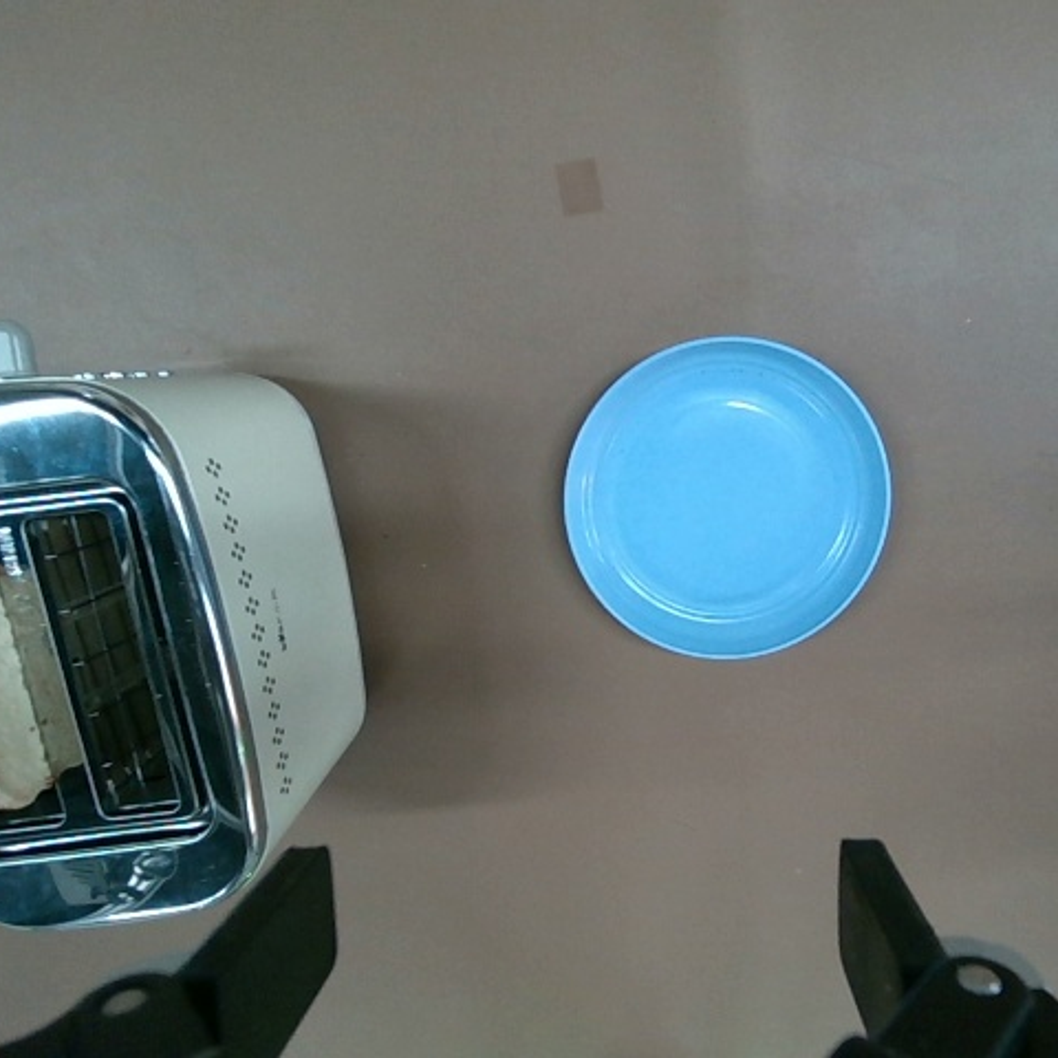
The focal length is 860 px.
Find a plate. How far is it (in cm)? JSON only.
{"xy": [730, 494], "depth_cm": 53.4}
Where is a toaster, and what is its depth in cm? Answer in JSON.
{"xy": [150, 501], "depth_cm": 35.2}
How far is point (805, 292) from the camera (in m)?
0.516
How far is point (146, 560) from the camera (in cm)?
35.8
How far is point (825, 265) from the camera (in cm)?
51.4
